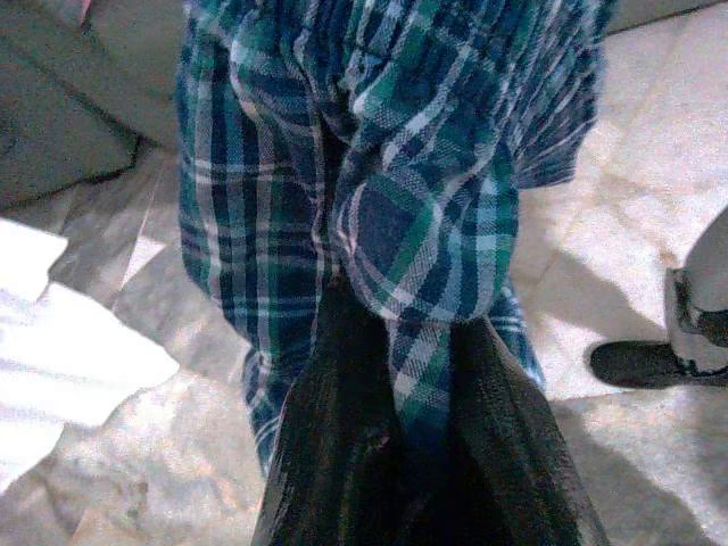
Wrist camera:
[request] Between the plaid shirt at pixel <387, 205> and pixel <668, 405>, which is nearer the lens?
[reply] plaid shirt at pixel <387, 205>
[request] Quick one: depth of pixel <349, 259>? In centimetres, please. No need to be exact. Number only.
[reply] 7
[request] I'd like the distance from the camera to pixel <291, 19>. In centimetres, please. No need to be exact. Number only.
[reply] 7
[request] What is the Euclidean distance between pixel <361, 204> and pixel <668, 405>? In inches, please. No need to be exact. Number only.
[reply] 28
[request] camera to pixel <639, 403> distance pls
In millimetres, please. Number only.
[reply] 623
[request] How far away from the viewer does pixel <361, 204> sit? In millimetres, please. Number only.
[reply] 63
